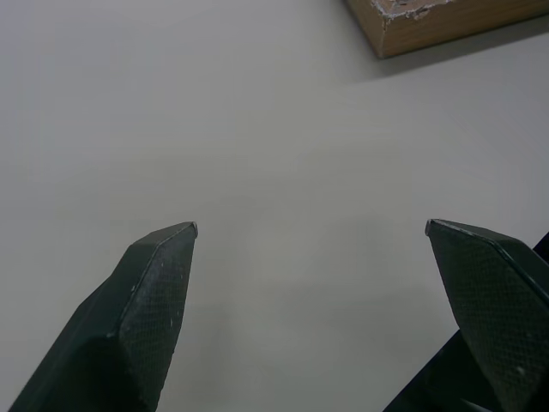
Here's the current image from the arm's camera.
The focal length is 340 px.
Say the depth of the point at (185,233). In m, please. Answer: 0.092 meters or so.
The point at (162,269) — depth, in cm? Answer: Roughly 7.3 centimeters.
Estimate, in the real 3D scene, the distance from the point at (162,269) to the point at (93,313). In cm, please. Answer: Roughly 1.7 centimeters.
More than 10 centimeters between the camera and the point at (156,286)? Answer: no
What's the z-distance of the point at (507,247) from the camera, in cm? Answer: Looks like 7.0 centimeters.
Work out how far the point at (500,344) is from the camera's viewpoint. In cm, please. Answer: I'd say 6.8 centimeters.
